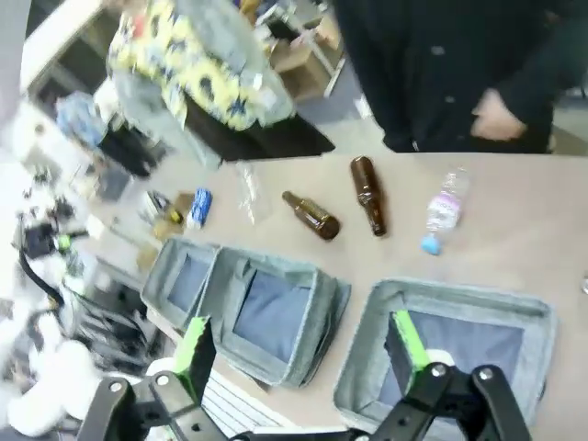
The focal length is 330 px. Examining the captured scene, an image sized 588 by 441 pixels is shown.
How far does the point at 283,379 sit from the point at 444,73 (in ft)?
1.934

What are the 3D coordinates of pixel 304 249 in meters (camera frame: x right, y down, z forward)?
(0.025, 0.050, 0.731)

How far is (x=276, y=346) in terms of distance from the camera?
2.097ft

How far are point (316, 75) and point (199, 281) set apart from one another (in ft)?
7.548

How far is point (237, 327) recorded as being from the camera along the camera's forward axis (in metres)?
0.728

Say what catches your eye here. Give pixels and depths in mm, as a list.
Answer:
- Can basket [457, 301]: 459 mm

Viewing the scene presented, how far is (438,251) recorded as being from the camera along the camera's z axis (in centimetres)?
53.5

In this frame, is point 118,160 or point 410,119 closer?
point 410,119

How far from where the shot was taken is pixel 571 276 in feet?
1.209

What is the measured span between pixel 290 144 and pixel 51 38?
550.1 cm

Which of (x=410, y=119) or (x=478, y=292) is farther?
(x=410, y=119)

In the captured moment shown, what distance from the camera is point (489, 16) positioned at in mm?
362

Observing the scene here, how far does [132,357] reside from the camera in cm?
232.2

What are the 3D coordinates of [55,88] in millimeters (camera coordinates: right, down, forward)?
(-4192, -2438, 4349)

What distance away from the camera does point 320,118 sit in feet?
8.764

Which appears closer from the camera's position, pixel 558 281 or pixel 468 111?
pixel 558 281

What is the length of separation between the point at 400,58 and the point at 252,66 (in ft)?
2.058

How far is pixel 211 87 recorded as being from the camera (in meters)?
1.033
